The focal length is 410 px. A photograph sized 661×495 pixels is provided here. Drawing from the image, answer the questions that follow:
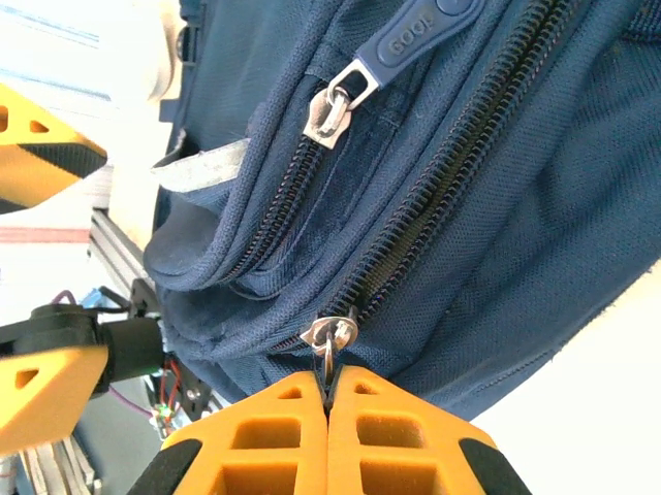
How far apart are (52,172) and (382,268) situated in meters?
0.13

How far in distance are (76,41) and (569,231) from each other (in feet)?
2.16

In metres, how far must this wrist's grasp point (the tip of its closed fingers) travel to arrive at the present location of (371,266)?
0.03

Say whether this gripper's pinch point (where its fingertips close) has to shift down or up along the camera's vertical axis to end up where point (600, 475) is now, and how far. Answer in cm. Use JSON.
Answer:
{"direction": "down", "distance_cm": 6.5}

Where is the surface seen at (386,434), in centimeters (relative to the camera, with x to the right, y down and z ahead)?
(1.1, 3.4, 7.3)

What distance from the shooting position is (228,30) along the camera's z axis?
0.846 ft

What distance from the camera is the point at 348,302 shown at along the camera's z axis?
0.11 meters

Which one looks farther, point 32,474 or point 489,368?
point 32,474

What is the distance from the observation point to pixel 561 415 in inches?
7.18

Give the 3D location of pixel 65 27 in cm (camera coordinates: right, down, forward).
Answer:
(-35.1, -29.2, 54.0)

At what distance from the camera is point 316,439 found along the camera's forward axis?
0.207ft

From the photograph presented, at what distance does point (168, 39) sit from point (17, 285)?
459 millimetres

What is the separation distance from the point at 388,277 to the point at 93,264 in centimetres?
68.1

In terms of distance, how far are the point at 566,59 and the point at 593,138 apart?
0.100 ft

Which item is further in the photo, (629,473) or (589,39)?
(629,473)

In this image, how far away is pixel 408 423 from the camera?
71mm

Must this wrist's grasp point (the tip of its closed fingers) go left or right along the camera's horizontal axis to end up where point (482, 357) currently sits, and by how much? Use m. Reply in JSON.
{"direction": "right", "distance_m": 0.051}

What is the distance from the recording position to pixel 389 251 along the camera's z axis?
0.11 meters

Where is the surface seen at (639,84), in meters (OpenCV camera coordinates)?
(0.095, -0.049, 0.122)

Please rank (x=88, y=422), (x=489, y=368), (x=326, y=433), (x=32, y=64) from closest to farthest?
(x=326, y=433) → (x=489, y=368) → (x=32, y=64) → (x=88, y=422)

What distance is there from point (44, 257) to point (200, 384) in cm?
41.9

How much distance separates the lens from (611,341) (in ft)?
0.55

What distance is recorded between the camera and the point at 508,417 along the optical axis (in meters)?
0.20

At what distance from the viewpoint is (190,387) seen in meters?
0.41

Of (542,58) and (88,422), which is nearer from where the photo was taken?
(542,58)

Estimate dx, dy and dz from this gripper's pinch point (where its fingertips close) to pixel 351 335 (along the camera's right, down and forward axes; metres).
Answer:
(0.005, -0.012, 0.004)

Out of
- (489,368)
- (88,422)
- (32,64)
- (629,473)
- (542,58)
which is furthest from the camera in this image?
(88,422)
